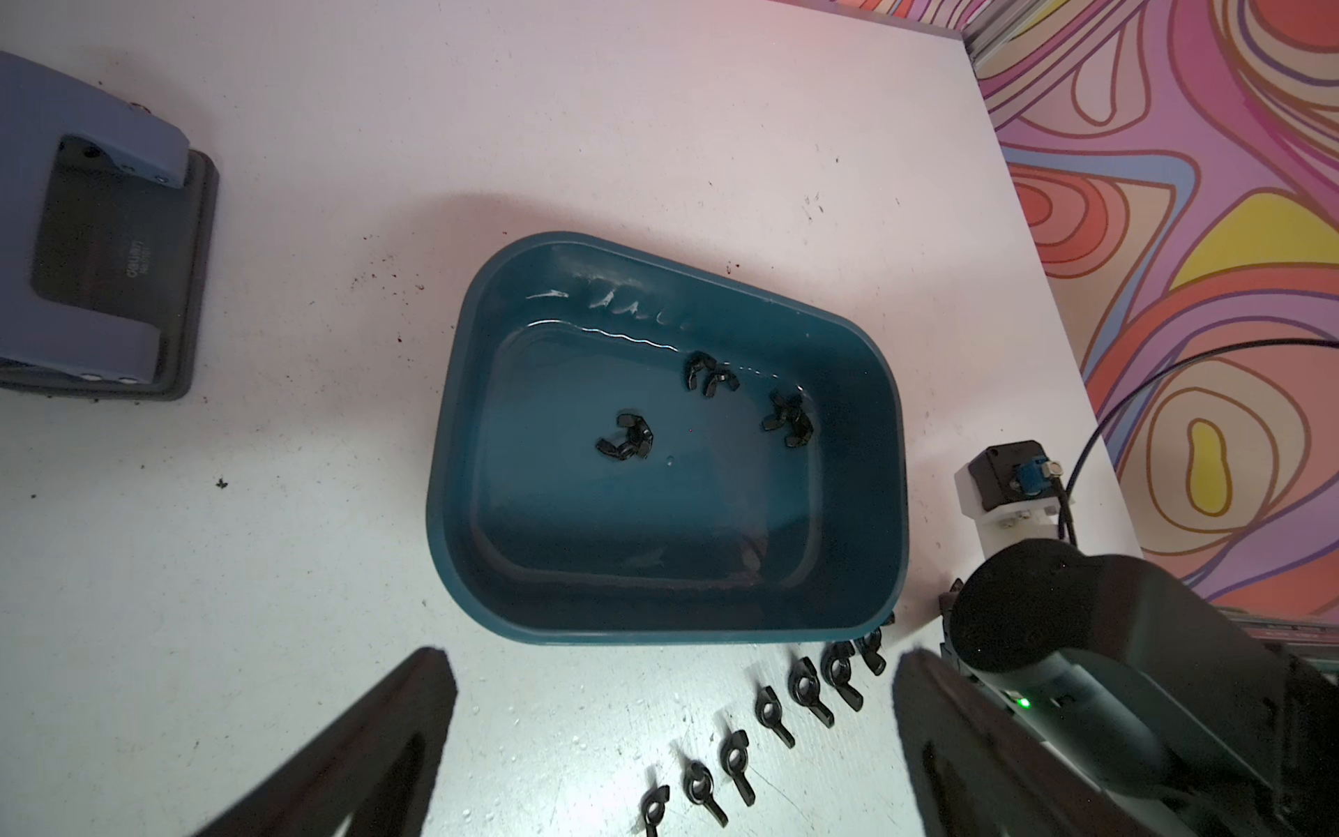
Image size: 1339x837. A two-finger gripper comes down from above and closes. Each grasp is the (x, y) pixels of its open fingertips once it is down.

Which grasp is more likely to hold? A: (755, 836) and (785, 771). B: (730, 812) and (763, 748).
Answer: B

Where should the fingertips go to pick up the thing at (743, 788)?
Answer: [[732, 691], [742, 833]]

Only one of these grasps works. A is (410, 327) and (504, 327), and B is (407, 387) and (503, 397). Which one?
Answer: B

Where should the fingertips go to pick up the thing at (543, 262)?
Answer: [[414, 414], [511, 425]]

